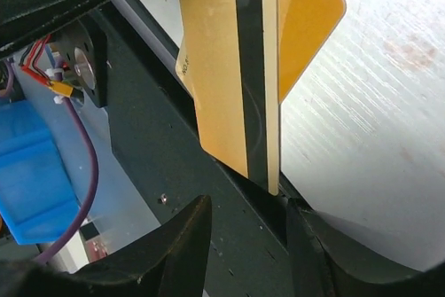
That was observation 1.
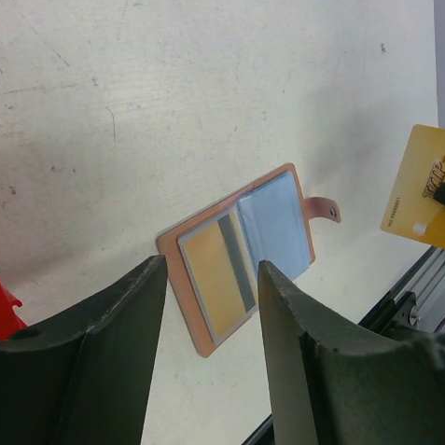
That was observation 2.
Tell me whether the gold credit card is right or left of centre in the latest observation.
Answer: Right
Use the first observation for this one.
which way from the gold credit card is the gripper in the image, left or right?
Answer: Left
